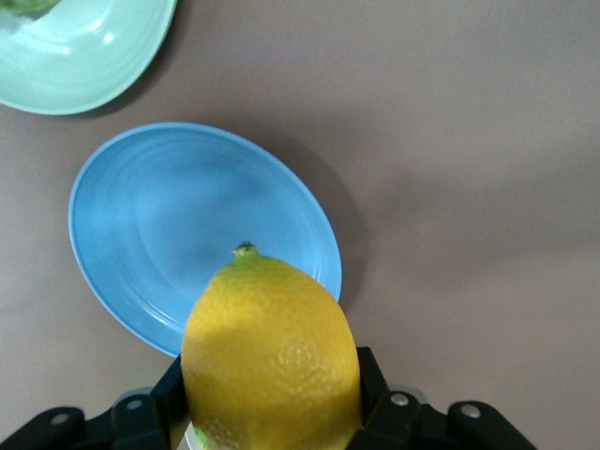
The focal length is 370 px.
- Quick one: the lemon at (269,343) or the point at (548,321), which is farther out from the camera?
- The point at (548,321)
- Depth order question: does the point at (17,146) come after the point at (319,392) going away from the camera?
- Yes
- How far apart are the point at (232,384) and the point at (509,342) in real space, point to point?
- 23.3 centimeters
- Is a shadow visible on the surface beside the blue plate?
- Yes, a shadow is visible on the surface beside the blue plate.
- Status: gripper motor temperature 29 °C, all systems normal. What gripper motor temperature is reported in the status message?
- 29 °C
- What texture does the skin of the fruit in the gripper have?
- The skin has a slightly bumpy, dimpled texture.
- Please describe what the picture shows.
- The picture shows a yellow lemon held between black gripper fingers in front of a blue plate on a greyish-brown surface, with part of a mint-green plate holding a green item in the upper left corner.
- The point at (232,384) and the point at (207,228): which one is nearer to the camera?
- The point at (232,384)
